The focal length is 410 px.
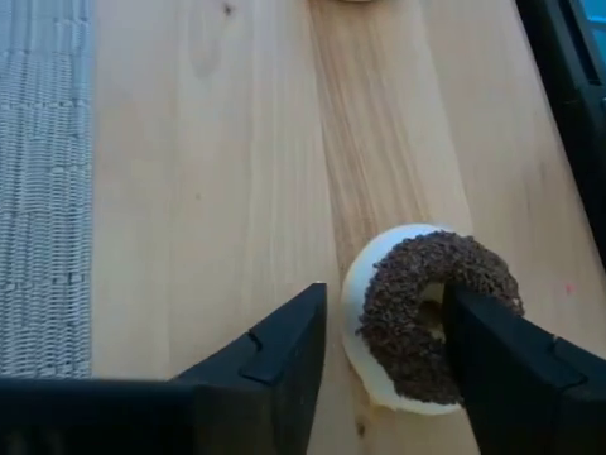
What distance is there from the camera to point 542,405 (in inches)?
2.29

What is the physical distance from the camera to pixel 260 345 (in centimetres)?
6.9

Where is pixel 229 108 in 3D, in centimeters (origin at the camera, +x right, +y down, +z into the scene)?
(-2.6, -4.2, 14.7)

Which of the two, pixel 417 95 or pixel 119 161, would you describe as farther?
pixel 417 95

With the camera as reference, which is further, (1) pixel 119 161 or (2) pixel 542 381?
(1) pixel 119 161

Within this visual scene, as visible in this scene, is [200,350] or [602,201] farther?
[602,201]

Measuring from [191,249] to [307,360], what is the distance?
0.201 ft

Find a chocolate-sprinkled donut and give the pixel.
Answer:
[429, 331]

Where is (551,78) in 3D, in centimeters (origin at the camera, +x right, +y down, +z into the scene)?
(10.8, -6.5, 16.9)

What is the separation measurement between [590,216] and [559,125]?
0.042 meters

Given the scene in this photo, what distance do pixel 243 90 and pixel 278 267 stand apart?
0.067 m

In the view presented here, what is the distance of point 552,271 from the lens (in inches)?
5.51

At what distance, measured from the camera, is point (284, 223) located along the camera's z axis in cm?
13.4

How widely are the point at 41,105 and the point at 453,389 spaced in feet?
0.494

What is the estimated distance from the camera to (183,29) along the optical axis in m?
0.157

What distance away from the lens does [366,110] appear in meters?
0.155

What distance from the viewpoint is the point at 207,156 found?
5.49 inches

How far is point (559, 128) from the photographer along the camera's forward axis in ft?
0.534
